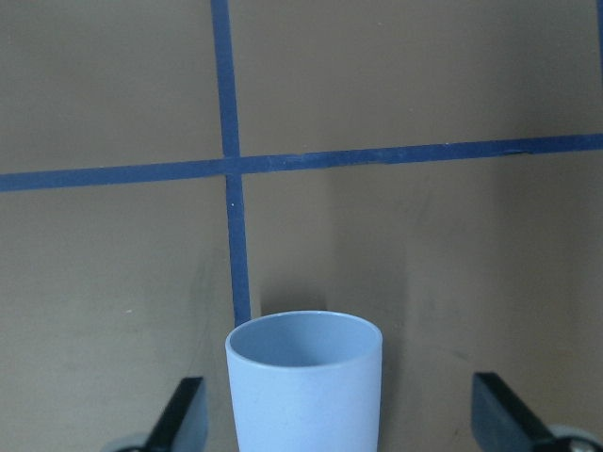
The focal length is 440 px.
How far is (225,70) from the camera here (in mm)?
246

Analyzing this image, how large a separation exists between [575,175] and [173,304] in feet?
0.809

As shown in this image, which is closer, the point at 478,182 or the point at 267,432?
the point at 267,432

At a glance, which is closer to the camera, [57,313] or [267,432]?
[267,432]

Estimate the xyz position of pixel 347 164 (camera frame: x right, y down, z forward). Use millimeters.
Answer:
(26, -36, 251)

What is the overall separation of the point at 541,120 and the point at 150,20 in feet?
0.759

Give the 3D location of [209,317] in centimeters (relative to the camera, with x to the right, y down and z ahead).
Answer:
(-5.3, 5.2, 25.0)

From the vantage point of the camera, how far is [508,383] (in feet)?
0.854

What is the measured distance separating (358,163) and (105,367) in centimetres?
18.5

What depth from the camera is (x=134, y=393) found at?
0.817ft

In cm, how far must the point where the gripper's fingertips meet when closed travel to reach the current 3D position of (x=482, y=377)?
5.1

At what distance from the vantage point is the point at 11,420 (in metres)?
0.246

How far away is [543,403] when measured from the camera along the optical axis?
10.31 inches

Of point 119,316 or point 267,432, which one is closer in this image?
point 267,432

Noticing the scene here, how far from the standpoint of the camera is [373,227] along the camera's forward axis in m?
0.253

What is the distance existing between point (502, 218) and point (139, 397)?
0.768 feet

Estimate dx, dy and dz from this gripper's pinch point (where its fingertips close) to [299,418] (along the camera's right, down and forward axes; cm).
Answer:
(-1.4, 2.1, 2.0)

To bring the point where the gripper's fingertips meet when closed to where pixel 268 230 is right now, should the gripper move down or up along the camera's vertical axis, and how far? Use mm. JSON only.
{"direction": "up", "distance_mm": 56}

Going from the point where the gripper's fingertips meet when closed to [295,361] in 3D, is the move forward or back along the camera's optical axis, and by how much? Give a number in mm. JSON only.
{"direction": "forward", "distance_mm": 76}

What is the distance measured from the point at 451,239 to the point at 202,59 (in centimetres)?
17.6

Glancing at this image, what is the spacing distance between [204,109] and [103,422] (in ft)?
0.614

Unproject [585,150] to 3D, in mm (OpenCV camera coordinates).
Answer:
(167, -46, 258)

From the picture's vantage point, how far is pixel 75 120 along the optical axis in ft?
0.797

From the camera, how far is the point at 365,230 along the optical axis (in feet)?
0.831

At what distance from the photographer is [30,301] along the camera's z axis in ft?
0.802
